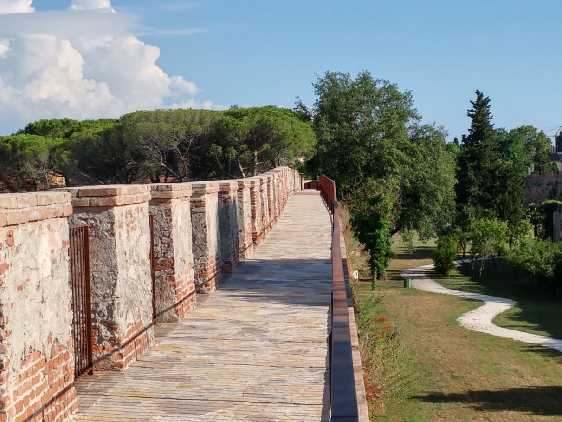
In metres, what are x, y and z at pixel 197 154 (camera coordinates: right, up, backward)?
(-5.63, 3.81, -50.27)

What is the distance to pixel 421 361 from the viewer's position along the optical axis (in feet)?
79.2

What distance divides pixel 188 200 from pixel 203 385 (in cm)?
295

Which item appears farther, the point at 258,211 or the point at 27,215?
the point at 258,211

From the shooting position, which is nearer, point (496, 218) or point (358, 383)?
point (358, 383)

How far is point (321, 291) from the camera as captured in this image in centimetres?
985

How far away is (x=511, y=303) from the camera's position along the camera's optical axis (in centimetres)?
3412

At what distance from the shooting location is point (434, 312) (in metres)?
31.2

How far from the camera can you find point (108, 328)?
20.9 ft

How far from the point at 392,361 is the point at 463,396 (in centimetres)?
773

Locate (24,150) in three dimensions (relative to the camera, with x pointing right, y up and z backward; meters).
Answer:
(-18.11, 4.29, -53.47)

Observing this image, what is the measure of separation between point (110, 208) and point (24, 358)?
178cm

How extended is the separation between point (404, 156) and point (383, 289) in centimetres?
677

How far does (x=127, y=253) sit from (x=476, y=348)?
21.3 meters

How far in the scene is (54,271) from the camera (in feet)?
17.0

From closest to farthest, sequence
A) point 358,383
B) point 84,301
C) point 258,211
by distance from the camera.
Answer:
point 358,383, point 84,301, point 258,211

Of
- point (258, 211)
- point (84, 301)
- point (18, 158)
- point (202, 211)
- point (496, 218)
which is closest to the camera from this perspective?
point (84, 301)

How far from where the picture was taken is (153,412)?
5389 millimetres

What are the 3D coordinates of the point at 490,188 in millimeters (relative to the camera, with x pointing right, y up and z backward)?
(13487, 1414, -46459)

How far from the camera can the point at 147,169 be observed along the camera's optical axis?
163 ft

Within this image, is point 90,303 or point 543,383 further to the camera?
point 543,383

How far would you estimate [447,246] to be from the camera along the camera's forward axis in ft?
132

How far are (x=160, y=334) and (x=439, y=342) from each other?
20.4 meters
